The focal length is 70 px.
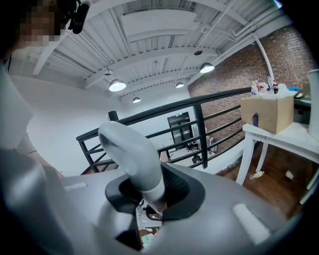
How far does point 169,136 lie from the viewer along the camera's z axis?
20.880 ft

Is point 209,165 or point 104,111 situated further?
point 104,111

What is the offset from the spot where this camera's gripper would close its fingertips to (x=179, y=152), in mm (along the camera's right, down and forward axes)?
(1838, 2207, 5836)

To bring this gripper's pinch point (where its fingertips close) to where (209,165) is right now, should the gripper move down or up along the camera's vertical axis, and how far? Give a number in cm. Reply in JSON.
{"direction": "down", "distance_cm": 47.1}

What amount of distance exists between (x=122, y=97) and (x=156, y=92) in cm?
277.1

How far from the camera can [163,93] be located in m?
5.675

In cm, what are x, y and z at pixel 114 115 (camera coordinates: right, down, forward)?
(-106.0, -25.3, 168.7)

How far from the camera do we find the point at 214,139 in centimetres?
417.7

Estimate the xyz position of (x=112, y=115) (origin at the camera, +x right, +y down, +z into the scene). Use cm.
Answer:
(-111.0, -24.2, 167.6)

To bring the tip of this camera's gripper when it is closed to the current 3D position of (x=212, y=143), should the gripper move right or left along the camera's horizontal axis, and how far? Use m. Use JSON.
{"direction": "right", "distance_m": 0.678}

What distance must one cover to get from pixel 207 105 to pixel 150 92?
4.177 m

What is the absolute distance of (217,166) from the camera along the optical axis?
30.19 inches

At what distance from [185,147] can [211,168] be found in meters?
6.217

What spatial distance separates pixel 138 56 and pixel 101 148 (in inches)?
107.60

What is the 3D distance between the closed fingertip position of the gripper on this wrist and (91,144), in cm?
297.6

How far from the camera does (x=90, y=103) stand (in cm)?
228.7

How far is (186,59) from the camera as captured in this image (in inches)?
105.98

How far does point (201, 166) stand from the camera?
854 mm

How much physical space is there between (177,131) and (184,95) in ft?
10.507

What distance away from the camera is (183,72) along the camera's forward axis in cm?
380.7

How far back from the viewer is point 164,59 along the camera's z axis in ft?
8.243

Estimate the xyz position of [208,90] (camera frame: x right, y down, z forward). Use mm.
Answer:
(2973, -2085, 3721)

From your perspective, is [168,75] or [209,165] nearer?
[209,165]

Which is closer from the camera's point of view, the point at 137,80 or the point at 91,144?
the point at 91,144

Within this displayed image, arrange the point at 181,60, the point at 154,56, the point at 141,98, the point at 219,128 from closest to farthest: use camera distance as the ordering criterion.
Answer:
the point at 219,128 < the point at 154,56 < the point at 181,60 < the point at 141,98

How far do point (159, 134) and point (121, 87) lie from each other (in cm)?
214.3

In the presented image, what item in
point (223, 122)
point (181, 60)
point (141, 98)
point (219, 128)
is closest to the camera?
point (219, 128)
